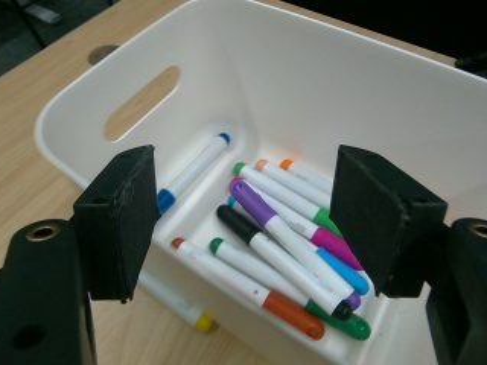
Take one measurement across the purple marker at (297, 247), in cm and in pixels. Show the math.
True size ~ 13.8 cm
Edges: (231, 182), (357, 307)
Size in pixels = sqrt((357 - 231)**2 + (307 - 182)**2) = 177 px
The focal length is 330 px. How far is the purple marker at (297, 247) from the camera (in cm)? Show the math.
Depth = focal length * true size / size in pixels = 330 * 13.8 / 177 = 25.7 cm
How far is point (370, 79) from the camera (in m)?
0.23
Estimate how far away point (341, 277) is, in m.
0.25
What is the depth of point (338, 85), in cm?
24.3
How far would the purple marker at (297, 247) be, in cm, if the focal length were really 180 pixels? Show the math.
Depth = focal length * true size / size in pixels = 180 * 13.8 / 177 = 14.0 cm
